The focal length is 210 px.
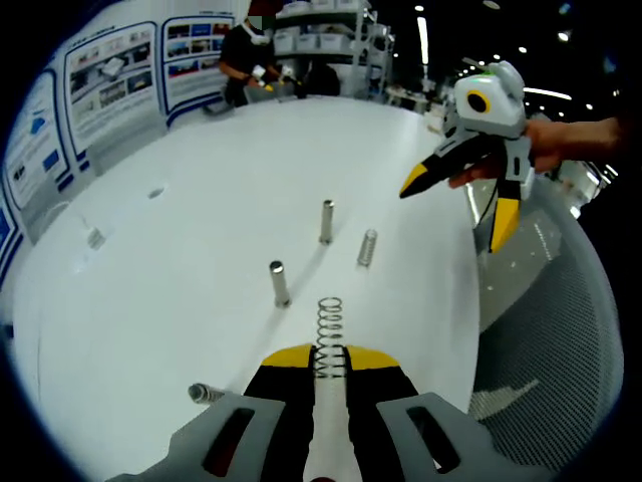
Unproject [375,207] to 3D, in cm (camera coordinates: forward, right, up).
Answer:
(33.0, 8.2, 6.2)

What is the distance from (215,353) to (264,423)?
0.151 m

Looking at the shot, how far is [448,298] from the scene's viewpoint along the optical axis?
8.58 inches

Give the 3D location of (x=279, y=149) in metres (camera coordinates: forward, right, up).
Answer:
(0.484, -0.112, 0.241)

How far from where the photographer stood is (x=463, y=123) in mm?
176

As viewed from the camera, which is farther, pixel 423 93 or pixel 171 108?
pixel 423 93

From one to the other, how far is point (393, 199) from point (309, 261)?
0.201 meters

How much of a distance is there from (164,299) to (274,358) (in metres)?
0.192

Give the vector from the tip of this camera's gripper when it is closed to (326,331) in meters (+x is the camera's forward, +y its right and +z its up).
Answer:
(0.072, -0.001, -0.022)

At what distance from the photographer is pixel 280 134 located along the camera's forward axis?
22.79 inches

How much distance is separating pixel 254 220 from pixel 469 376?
334 mm

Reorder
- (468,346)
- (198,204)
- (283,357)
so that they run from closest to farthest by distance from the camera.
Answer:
(283,357), (468,346), (198,204)

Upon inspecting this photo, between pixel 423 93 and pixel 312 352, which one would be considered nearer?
pixel 312 352

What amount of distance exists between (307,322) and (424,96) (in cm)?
614.4

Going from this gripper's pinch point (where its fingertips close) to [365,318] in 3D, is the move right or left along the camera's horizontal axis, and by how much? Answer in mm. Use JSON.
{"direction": "right", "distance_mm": 37}

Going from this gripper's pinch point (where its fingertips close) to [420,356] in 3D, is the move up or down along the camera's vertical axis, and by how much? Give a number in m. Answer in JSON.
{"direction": "down", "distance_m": 0.049}

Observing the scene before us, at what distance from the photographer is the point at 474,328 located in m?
0.188

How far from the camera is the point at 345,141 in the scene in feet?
1.821

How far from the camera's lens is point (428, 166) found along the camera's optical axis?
213 millimetres

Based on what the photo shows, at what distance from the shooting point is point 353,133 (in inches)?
24.59

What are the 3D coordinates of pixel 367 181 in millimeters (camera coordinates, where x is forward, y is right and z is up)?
(390, 83, 124)

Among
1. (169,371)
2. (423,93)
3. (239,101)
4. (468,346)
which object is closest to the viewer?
(169,371)

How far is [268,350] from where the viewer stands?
0.561 feet

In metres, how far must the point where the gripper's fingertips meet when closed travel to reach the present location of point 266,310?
0.104

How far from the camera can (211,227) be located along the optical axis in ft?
0.905

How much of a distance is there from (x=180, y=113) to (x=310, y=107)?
1632 mm
